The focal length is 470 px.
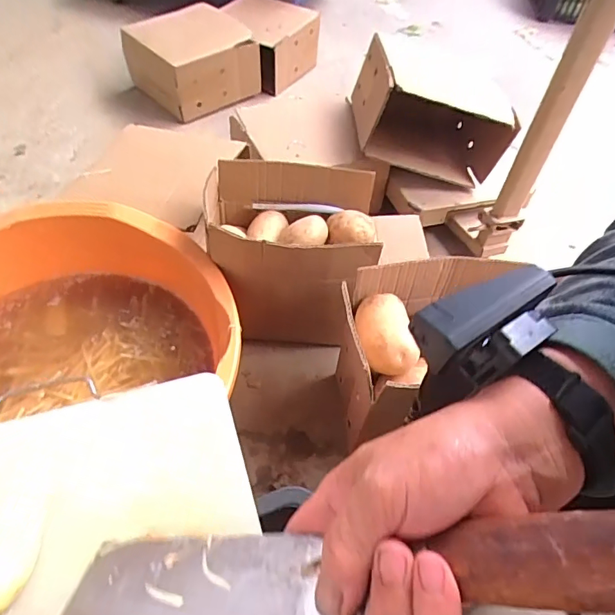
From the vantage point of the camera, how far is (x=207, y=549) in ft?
0.870

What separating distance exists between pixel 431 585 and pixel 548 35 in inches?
102.41

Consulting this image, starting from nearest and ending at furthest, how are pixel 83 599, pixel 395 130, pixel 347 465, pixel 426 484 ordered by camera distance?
pixel 426 484, pixel 347 465, pixel 83 599, pixel 395 130

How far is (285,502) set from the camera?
0.435 meters

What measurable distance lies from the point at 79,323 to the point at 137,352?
11.3 centimetres

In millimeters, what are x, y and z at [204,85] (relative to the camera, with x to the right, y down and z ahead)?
(-276, -598, 1269)

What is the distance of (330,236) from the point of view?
2.431 ft

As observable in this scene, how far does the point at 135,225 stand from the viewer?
2.386 ft

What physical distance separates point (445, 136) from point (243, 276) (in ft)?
2.222

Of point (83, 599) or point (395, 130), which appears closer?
point (83, 599)

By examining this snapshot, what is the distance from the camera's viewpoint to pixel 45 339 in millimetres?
730

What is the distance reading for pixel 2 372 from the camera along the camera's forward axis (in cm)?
69.1

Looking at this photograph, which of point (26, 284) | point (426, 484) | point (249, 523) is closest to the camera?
point (426, 484)

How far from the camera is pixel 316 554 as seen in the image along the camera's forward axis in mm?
224

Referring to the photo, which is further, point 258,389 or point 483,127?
point 483,127

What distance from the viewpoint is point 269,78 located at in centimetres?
135.6

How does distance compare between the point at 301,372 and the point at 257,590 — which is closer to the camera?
the point at 257,590

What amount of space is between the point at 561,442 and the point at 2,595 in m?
0.404

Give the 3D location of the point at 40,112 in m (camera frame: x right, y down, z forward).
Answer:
(-0.741, -0.539, 1.307)

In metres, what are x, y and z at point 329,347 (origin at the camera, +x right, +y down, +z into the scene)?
(0.039, 0.071, 0.849)

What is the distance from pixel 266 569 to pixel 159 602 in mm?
69

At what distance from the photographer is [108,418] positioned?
0.452m

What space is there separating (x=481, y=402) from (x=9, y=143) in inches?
51.27
